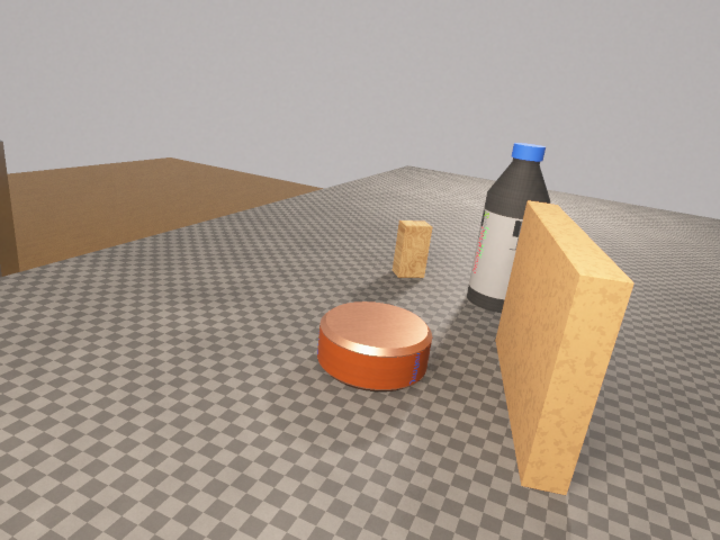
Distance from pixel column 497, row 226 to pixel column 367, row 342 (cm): 21.3
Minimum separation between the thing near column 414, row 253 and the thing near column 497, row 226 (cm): 5.5
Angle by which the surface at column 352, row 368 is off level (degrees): 90
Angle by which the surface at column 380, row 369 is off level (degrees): 90
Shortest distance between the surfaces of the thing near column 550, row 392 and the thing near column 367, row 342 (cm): 5.9
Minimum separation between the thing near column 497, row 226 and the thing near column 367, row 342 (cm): 13.4
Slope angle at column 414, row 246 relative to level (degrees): 90
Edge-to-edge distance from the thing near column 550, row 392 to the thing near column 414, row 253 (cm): 15.1
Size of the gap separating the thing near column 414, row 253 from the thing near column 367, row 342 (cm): 15.6
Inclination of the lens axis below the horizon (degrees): 20
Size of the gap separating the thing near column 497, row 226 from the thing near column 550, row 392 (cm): 6.7
